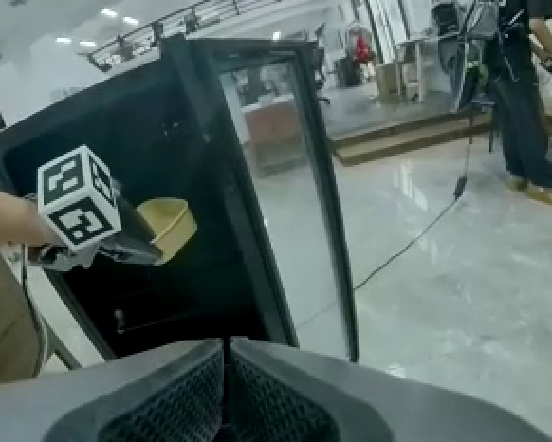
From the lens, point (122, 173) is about 1.5 ft away.
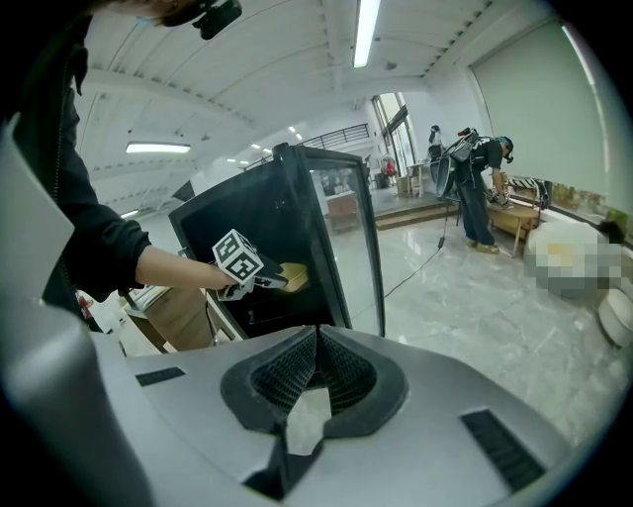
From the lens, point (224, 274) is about 0.9 ft away.
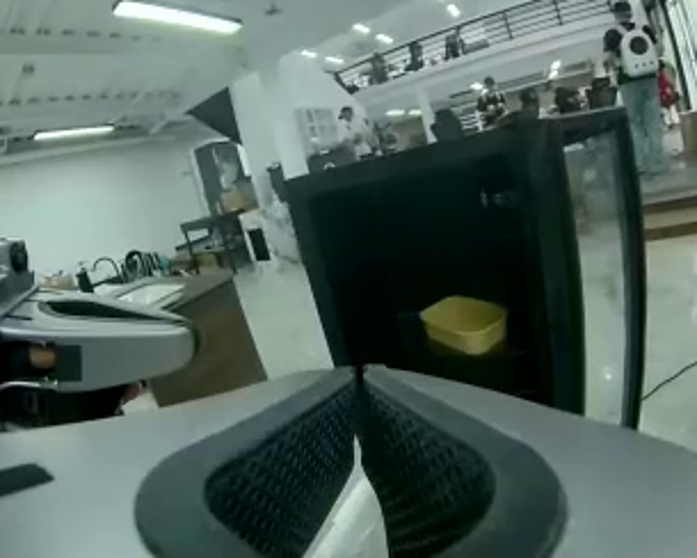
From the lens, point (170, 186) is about 17.5 ft away.
